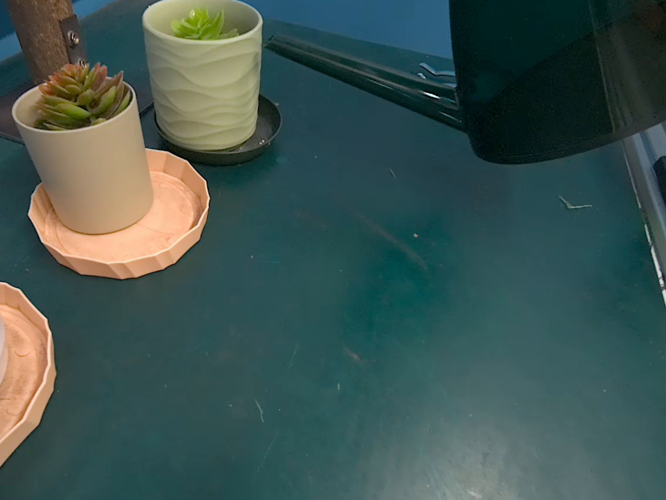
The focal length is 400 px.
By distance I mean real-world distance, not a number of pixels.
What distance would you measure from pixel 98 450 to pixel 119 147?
0.611 ft

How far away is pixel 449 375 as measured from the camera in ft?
0.904

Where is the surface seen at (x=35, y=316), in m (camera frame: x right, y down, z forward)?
(-0.184, 0.037, 0.211)

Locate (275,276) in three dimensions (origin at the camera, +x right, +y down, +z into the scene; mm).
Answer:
(-47, 21, 306)

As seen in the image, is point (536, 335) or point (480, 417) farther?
point (536, 335)

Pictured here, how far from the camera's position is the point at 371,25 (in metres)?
0.690

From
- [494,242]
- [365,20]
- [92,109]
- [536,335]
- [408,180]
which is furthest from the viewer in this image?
[365,20]

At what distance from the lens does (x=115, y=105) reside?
0.905ft

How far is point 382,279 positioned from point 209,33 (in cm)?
26.3

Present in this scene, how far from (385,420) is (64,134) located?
263mm

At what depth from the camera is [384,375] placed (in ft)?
0.869

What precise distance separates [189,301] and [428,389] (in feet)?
0.566

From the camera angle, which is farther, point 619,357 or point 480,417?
point 619,357

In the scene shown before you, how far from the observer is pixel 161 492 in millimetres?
185

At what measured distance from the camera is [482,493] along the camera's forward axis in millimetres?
226

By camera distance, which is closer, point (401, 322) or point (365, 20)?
point (401, 322)

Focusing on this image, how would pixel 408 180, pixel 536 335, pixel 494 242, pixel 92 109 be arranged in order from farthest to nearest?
pixel 408 180 > pixel 494 242 > pixel 536 335 > pixel 92 109

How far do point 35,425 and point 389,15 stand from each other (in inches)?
27.36

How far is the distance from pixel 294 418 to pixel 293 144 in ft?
0.929

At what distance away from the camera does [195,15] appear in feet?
1.238

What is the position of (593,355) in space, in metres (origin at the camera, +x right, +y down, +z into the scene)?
(0.178, 0.072, 0.312)

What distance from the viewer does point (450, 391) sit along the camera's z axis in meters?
0.267

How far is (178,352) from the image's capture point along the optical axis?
0.244 m
